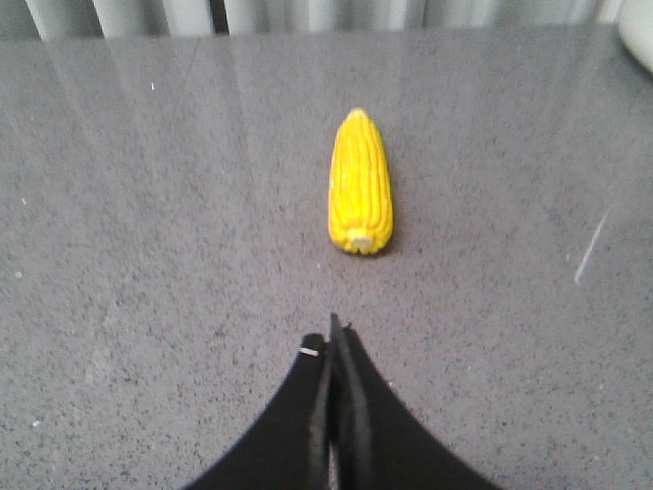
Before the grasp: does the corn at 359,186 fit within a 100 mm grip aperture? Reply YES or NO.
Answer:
YES.
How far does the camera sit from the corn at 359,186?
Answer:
Roughly 39.6 cm.
